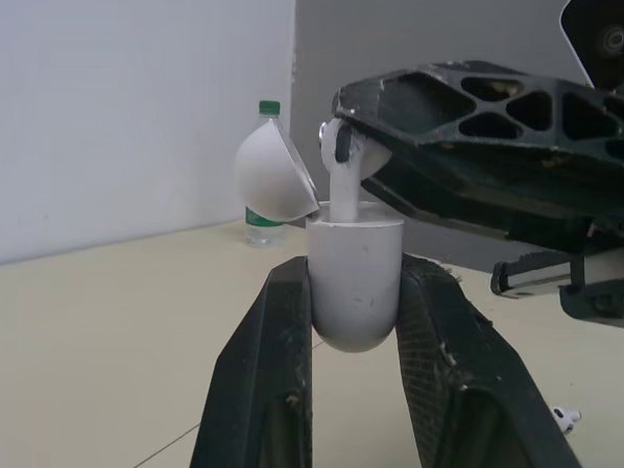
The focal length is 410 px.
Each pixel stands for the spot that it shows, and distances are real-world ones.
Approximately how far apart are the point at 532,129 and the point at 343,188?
34 millimetres

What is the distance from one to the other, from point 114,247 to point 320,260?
599 mm

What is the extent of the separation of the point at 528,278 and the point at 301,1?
811mm

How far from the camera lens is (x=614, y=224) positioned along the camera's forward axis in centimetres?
8.3

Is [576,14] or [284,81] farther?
[284,81]

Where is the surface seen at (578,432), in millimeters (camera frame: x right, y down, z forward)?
(177, 132, 265)

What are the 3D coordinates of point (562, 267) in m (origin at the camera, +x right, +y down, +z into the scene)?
(0.065, 0.009, 0.104)

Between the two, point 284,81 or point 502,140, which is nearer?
point 502,140

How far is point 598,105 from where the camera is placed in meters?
0.066

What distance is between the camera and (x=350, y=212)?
0.080m

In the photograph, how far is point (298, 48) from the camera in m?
0.806

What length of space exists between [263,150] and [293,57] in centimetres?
80.6

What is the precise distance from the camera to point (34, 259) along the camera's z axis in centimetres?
54.5

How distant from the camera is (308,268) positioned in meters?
0.088

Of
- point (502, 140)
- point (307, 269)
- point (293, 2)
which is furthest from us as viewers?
point (293, 2)

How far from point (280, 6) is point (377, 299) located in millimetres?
819

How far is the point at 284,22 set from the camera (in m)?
0.784

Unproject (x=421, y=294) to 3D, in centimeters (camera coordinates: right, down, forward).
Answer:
(2.0, 1.1, 7.5)

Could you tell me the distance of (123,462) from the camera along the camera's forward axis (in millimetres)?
232

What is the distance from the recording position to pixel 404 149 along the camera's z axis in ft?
0.219

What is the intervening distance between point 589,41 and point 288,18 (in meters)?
0.771

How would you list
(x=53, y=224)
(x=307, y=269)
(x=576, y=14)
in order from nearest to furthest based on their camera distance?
(x=307, y=269)
(x=576, y=14)
(x=53, y=224)
